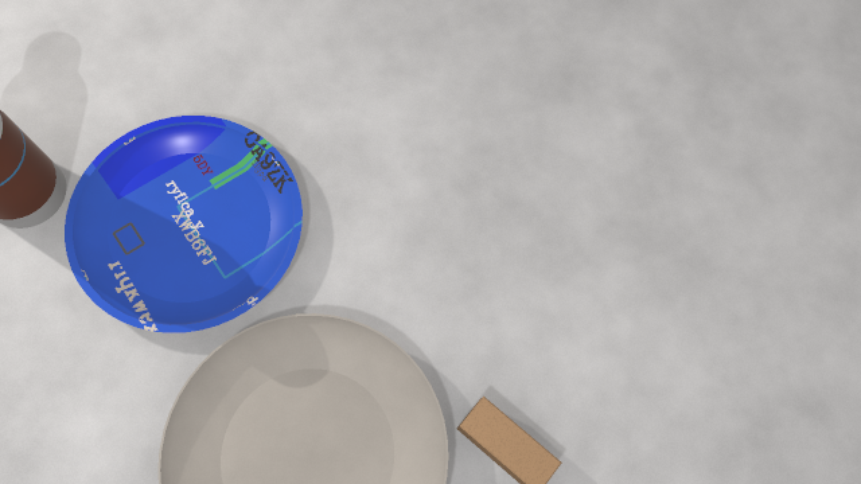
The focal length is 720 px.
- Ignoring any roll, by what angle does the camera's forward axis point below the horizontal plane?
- 71 degrees
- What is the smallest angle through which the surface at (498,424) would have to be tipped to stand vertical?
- 90 degrees
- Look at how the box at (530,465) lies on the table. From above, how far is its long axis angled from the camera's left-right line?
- 40 degrees
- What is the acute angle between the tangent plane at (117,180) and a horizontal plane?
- 28 degrees
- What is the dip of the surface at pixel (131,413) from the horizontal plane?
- 0 degrees
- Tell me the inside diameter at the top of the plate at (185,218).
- 0.128 meters
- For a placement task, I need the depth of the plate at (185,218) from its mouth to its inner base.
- 0.011 meters
